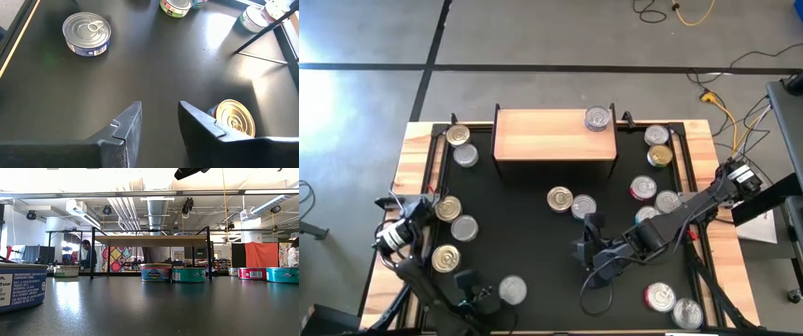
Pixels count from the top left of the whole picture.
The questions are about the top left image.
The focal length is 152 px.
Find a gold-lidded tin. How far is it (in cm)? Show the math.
Location: (234, 116)
Edge pixels: (216, 106), (254, 124)
Apparent span = sqrt((254 - 216)^2 + (124 - 106)^2) = 42 px
Actual span ≈ 8.5 cm
Depth = focal length * actual span / apparent span = 152 * 8.5 / 42 = 30.8 cm
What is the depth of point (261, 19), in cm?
48.0
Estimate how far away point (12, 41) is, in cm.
27.8
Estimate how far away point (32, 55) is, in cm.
27.9
